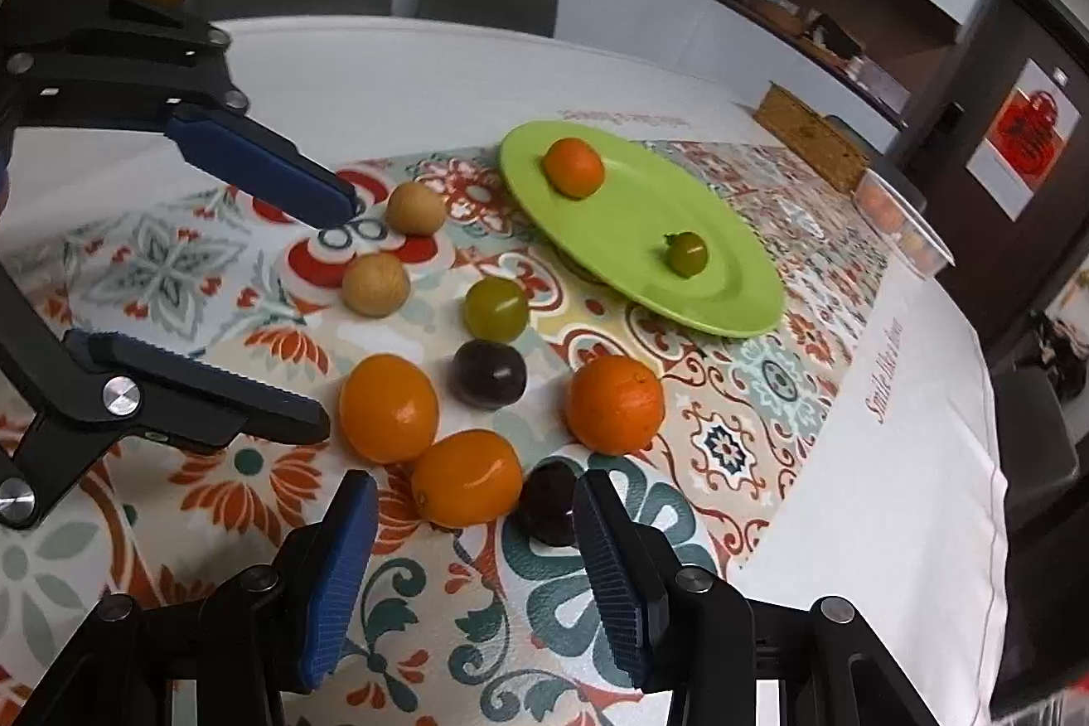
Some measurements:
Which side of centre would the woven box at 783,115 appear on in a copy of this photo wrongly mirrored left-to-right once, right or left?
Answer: left
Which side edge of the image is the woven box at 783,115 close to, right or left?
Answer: right
